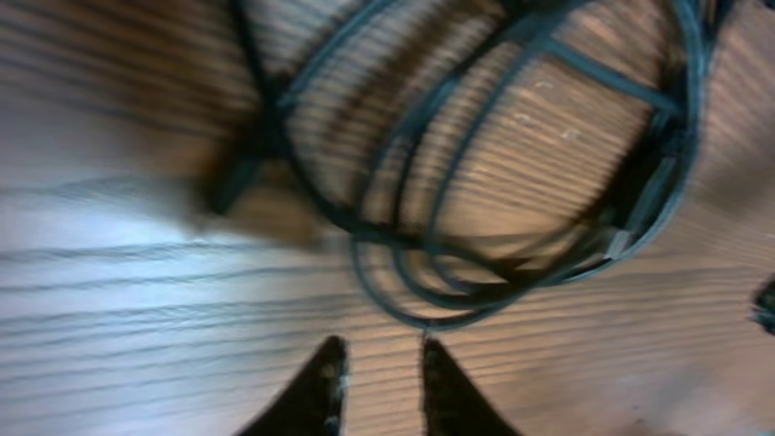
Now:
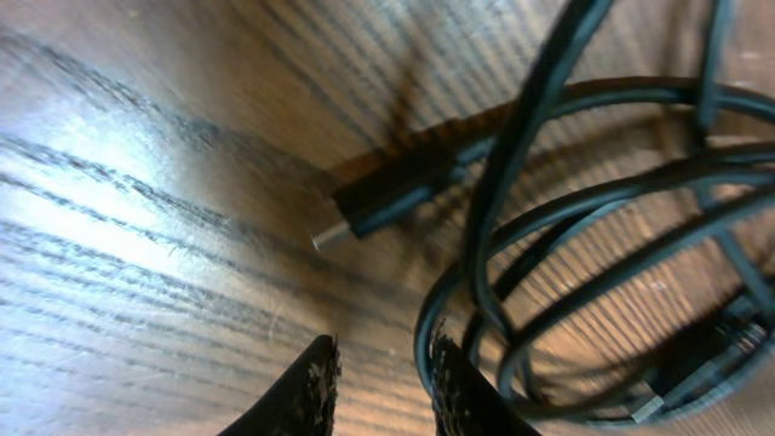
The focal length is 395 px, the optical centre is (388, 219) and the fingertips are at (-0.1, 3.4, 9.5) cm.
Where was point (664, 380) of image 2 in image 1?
[621, 214]
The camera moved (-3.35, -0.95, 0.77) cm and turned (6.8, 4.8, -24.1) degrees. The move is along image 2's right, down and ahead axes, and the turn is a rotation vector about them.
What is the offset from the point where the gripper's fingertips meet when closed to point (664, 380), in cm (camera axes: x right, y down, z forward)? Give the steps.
Match in image 1: (621, 214)
Lens distortion: small
Without the rotation = (621, 214) rotated by (-6.8, -4.8, 24.1) degrees = (556, 346)
Parallax in x = 556 − 664 = -108 px
Pixels from centre = 556 − 388 = 168 px
Depth = (focal length × move right − pixels from centre × move ahead) ÷ parallax = (395 × (-3.35) − 168 × 0.77) ÷ (-108) = (-1323.25 − 129.36) ÷ (-108) = -1452.61 ÷ (-108) = 13.5 cm
Right of the camera ≈ 9.6 cm
Down from the camera ≈ 5.6 cm
From the fingertips = (right, down, depth) − fingertips = (9.6, 5.6, 13.5) − (-0.1, 3.4, 9.5) = (9.7, 2.2, 4.0) cm
Between the fingers? no
